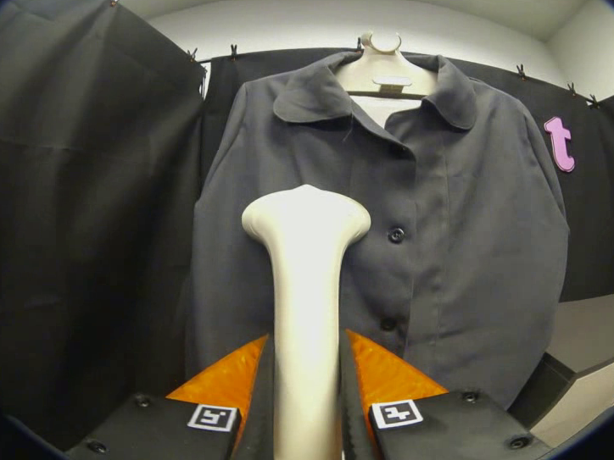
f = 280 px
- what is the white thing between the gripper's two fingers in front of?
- a dark grey garment on a hanger
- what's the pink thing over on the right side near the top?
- a pink letter t
- What's the depth to the point seen at (305, 313)?
- Roughly 131mm from the viewpoint.
- What is the distance between the dark buttoned shirt seen at (436, 245) and the point seen at (305, 313), measured point to point?
- 180mm
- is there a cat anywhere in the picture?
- no, there's no cat in view.
- Let me know the depth of pixel (120, 264).
- It's roughly 625mm from the lens.
- Which object lies further away from the lens, the dark buttoned shirt seen at (436, 245) or pixel (265, 37)?
- Pixel (265, 37) is further.
